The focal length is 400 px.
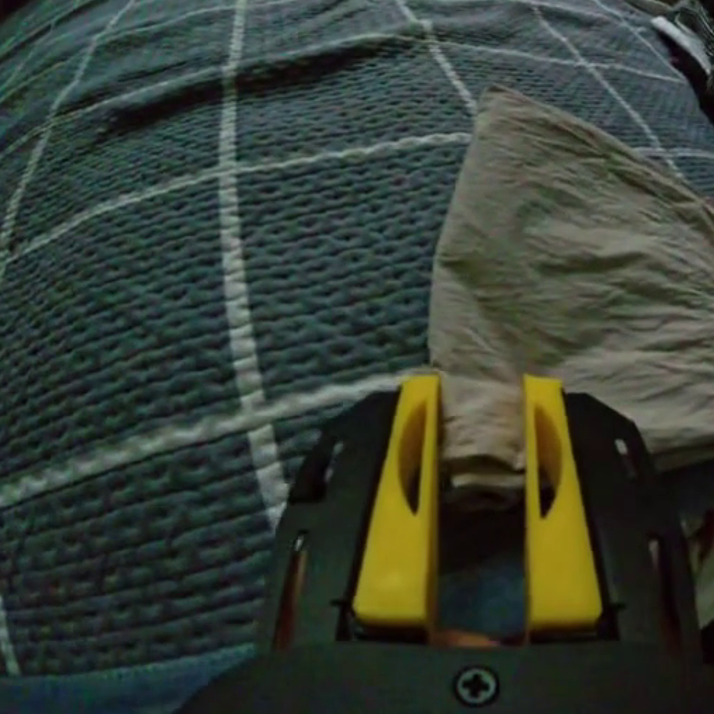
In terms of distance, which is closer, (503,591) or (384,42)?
(503,591)

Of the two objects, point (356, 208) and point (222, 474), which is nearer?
point (222, 474)

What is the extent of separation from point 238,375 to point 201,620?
0.12 m

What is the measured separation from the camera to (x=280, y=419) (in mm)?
203

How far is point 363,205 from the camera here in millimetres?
262

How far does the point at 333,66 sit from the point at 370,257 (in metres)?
0.24

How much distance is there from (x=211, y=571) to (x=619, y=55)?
72.8 cm

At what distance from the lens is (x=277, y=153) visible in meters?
0.29

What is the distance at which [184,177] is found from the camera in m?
0.28

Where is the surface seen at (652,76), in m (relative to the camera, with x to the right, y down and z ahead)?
(0.382, -0.424, 0.376)

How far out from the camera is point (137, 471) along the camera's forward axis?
7.62 inches

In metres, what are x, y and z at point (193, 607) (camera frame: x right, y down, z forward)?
(-0.088, 0.117, 0.168)

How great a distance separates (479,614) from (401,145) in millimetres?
316

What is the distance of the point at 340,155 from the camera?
0.28 metres

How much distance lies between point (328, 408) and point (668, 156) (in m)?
0.43

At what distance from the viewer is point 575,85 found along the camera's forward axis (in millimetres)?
349

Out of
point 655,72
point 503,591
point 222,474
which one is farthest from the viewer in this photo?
point 655,72

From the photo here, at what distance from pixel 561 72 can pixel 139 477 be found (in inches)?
21.65

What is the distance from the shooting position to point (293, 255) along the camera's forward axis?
24.7 centimetres

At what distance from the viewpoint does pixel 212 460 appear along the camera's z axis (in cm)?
19.6

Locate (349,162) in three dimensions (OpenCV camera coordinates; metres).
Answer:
(-0.012, -0.143, 0.281)

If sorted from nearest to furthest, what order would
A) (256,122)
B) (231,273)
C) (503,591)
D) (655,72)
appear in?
(503,591) → (231,273) → (256,122) → (655,72)

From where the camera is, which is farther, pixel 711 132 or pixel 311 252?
pixel 711 132
